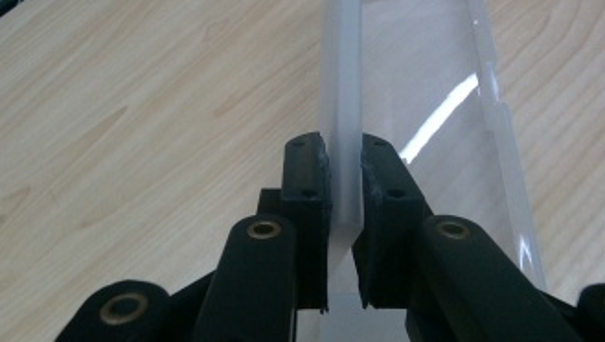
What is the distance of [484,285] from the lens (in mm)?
60

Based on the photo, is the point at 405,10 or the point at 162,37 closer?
the point at 405,10

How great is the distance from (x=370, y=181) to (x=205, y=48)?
0.624 ft

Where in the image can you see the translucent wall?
(344, 72)

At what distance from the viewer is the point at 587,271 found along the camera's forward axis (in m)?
0.141

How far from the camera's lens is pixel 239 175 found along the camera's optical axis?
19.5 centimetres

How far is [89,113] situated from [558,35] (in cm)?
26.1

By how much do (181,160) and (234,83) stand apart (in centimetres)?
5.3

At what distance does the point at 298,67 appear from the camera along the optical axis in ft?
0.710

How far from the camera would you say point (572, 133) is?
0.164 metres

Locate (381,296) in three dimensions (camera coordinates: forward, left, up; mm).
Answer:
(82, -16, -26)

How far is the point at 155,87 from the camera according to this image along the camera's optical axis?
0.783 ft

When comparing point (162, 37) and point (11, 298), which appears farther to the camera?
point (162, 37)

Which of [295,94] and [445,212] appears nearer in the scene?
[445,212]

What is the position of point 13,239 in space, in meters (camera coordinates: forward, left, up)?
(0.214, 0.157, -0.038)

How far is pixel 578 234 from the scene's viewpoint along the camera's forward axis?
14.7cm

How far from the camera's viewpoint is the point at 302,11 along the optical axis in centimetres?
23.6

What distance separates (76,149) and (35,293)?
3.21 inches
